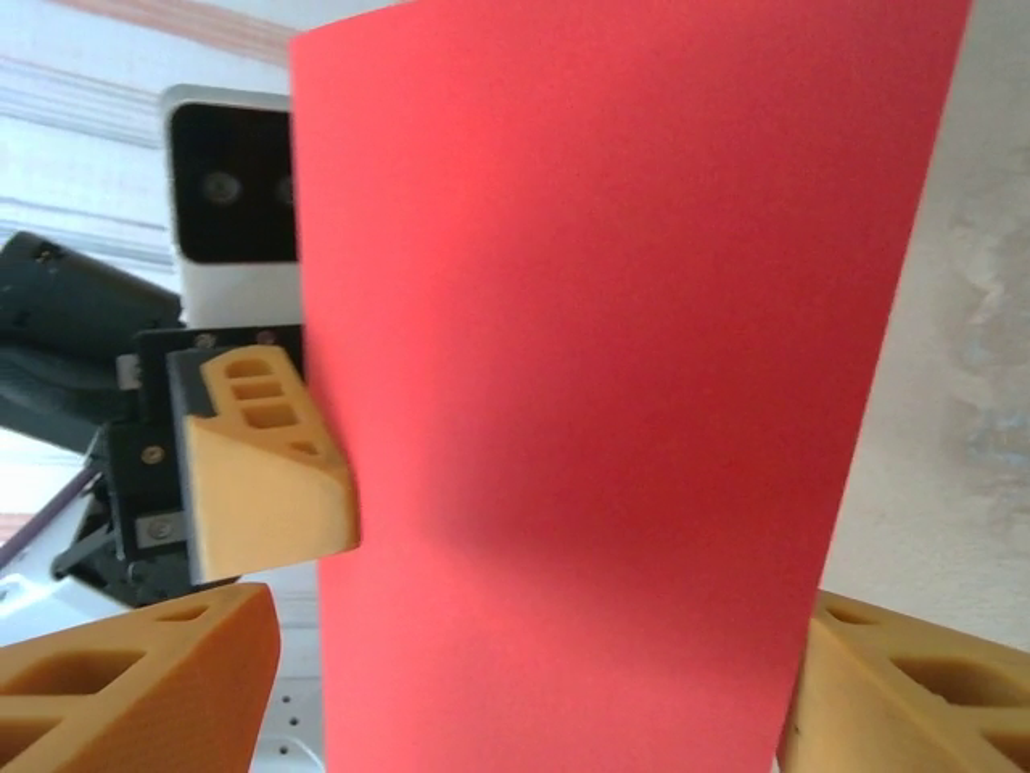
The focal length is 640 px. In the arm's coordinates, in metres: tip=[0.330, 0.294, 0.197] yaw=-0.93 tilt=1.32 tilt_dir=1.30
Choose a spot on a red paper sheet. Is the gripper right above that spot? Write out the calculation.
Red paper sheet: at (552, 607)
Going straight down, the gripper lands at: (519, 611)
Gap right in the picture ≈ 0.003 m
Gap up in the picture ≈ 0.001 m
Picture right, in the arm's axes = (cos(yaw), sin(yaw)) = (cos(-0.93), sin(-0.93)) = (0.598, -0.802)
Picture up, in the arm's axes = (-sin(yaw), cos(yaw)) = (0.802, 0.598)
Move = gap right × picture right + gap up × picture up = 0.003 × (0.598, -0.802) + 0.001 × (0.802, 0.598) = (0.003, -0.002) m
Target = tip + move = (0.330, 0.294) + (0.003, -0.002) = (0.333, 0.292) m
Distance to move = √(0.003² + (-0.002)²) = 0.004 m
Lined up (within 0.02 m)? 0.004 < 0.02, so yes
